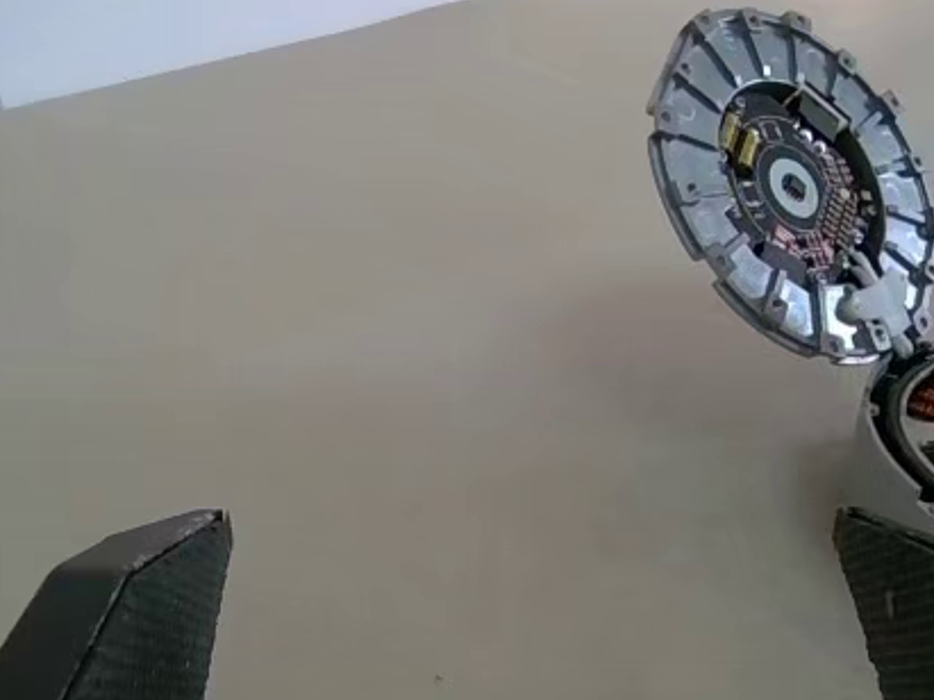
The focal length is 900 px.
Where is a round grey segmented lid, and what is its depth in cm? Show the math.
Location: (785, 167)
Edge pixels: (722, 11), (866, 360)
Size in the image = sqrt((866 - 722)**2 + (360 - 11)**2) = 378 px
Actual size ~ 7.8 cm
Distance = focal length * actual size / size in the image = 900 * 7.8 / 378 = 18.6 cm
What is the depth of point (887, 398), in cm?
20.1
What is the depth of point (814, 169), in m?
0.19
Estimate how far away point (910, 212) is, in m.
0.19
